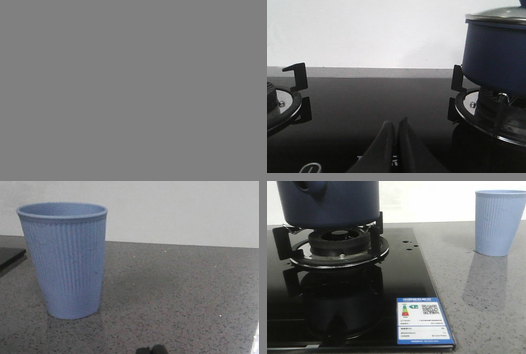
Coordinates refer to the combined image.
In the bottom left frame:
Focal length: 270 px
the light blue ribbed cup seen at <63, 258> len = 12.2 centimetres
